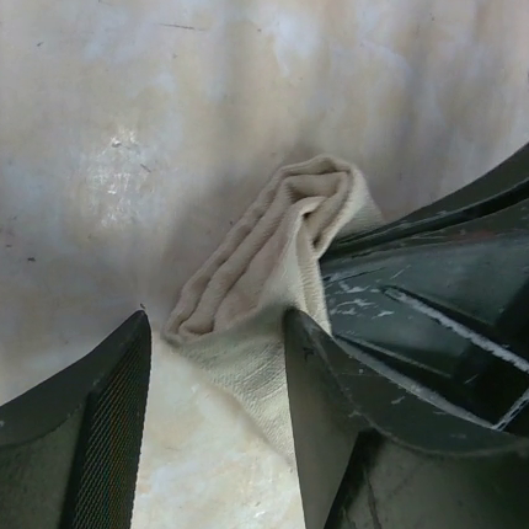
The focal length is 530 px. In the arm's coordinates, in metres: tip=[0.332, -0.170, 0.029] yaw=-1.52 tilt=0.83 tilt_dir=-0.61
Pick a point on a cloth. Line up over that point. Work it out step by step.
Cloth: pixel (257, 279)
Going straight down, the gripper lands at: (217, 325)
Gap right in the picture ≈ 0.010 m
Gap up in the picture ≈ 0.013 m
Picture right, in the arm's axes = (cos(yaw), sin(yaw)) = (cos(-1.52), sin(-1.52)) = (0.051, -0.999)
Picture up, in the arm's axes = (-sin(yaw), cos(yaw)) = (0.999, 0.051)
Move = gap right × picture right + gap up × picture up = 0.010 × (0.051, -0.999) + 0.013 × (0.999, 0.051) = (0.013, -0.009) m
New position = tip + move = (0.332, -0.170) + (0.013, -0.009) = (0.345, -0.179) m
Distance to move = √(0.013² + (-0.009)²) = 0.016 m
Lined up already (within 0.02 m)? 0.016 < 0.02, so yes
